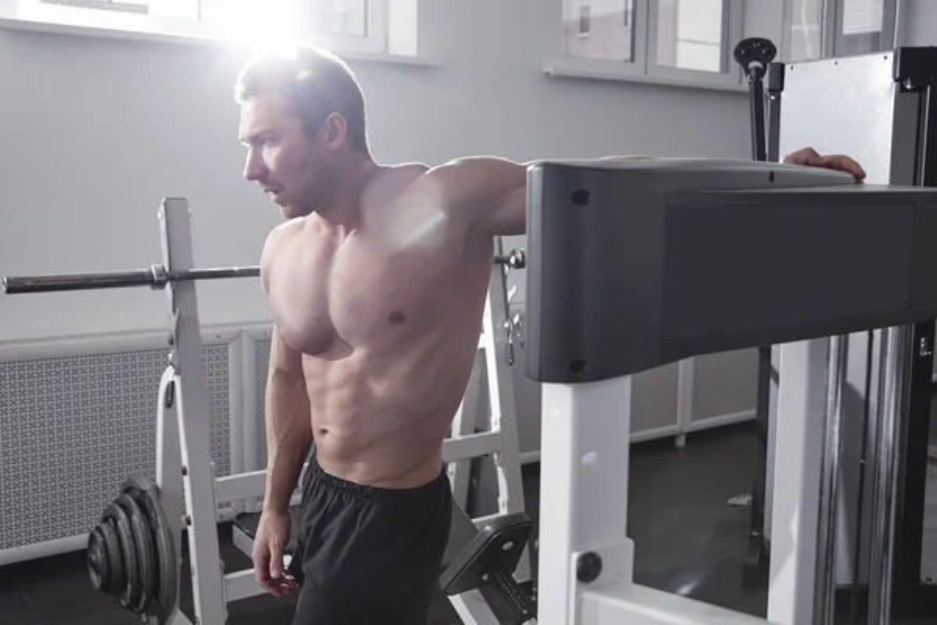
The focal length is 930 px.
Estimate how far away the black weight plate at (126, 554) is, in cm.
193.5
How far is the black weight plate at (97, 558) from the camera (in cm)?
197.1
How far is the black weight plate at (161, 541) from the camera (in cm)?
193.0
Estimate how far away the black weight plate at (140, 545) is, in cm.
192.2
